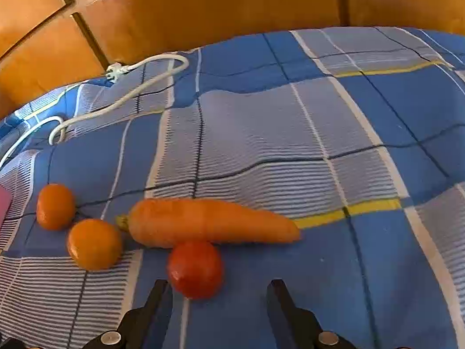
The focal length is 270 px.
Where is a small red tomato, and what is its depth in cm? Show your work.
Position in the image: (195, 269)
Edges: (192, 241), (198, 299)
Apparent size = sqrt((198 - 192)^2 + (299 - 241)^2) = 58 px
Actual size: about 2.9 cm
Depth = focal length * actual size / apparent size = 270 * 2.9 / 58 = 13.5 cm
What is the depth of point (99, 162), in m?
0.238
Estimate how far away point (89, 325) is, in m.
0.143
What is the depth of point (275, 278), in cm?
13.1
